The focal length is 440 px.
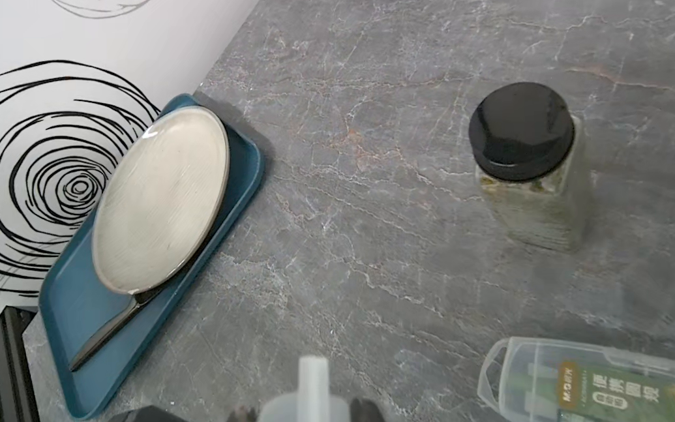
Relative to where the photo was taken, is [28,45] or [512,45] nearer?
[512,45]

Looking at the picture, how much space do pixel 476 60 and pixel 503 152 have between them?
178mm

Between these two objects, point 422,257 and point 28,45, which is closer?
point 422,257

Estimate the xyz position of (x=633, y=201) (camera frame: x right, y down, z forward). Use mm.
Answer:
(167, -6, 264)

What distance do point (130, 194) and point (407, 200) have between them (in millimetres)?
333

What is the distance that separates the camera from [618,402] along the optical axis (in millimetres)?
223

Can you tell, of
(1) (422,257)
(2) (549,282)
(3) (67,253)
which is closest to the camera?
(2) (549,282)

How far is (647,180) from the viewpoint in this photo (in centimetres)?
26.5

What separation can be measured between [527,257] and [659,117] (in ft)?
0.36

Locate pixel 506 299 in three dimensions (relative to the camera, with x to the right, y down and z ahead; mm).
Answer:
(101, 49, 280)

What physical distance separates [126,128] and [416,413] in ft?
1.64

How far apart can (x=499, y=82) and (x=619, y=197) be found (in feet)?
0.37

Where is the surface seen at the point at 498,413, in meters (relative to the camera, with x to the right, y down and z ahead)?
(0.089, 0.105, 0.262)

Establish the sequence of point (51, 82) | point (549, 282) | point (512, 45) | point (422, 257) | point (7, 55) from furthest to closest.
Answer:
1. point (51, 82)
2. point (7, 55)
3. point (512, 45)
4. point (422, 257)
5. point (549, 282)

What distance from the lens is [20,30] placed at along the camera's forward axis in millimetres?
451

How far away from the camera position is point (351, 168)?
14.66 inches

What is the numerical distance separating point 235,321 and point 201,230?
0.09 m

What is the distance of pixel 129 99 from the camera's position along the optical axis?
0.56 m

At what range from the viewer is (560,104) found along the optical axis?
0.19 metres

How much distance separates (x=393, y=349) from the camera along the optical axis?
0.991 feet

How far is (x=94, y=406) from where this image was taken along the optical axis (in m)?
0.42

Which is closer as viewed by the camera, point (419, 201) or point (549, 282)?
point (549, 282)

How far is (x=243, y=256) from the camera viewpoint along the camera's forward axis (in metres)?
0.40
